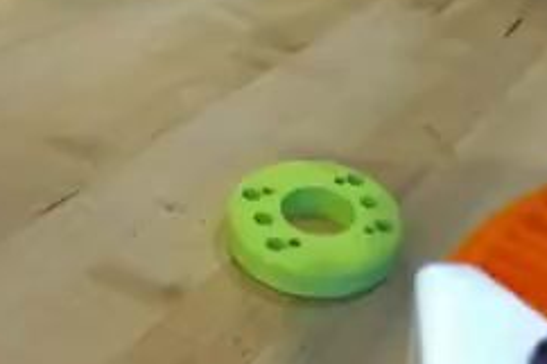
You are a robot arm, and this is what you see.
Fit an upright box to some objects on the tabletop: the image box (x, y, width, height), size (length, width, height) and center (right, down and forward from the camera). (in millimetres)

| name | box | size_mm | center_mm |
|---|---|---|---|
| lime green ring | [226, 161, 176, 137] | [84, 80, 21] | [20, 27, 421] |

